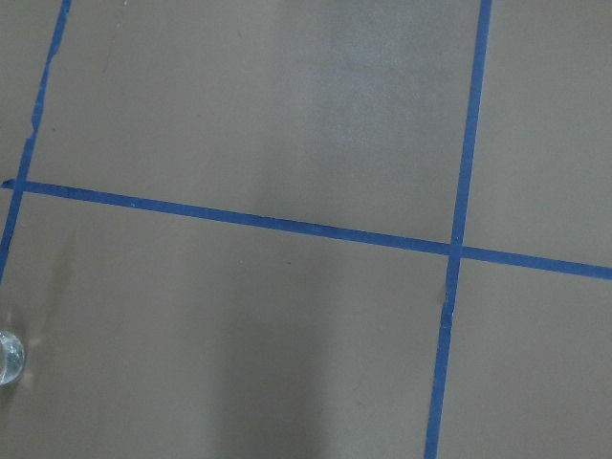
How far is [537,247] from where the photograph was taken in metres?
0.376

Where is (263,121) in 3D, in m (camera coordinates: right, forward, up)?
(-0.040, 0.406, 0.097)

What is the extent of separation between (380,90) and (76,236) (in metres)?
0.307

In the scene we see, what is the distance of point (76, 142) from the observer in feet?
1.360

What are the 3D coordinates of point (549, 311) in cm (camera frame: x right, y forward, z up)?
(20.2, 36.9, -7.0)

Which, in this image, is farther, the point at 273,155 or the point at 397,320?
the point at 273,155

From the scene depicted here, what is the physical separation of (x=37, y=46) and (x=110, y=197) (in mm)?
172

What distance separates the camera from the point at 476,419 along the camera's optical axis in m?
0.362

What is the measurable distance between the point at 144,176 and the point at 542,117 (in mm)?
361

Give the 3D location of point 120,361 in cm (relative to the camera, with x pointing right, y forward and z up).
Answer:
(-16.3, 38.6, -11.7)

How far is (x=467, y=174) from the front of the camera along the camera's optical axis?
0.388m

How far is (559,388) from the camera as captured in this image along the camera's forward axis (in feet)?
1.183

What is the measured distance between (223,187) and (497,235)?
0.244 m

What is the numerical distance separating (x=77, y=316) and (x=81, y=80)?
0.221 metres

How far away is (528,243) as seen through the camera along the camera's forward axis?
37.7 cm

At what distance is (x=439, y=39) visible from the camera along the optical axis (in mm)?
405

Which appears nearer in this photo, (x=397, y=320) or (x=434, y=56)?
(x=397, y=320)

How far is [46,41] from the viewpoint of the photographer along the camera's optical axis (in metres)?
0.430

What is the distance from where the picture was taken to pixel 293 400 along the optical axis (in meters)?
0.373

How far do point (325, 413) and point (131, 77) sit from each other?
352 millimetres
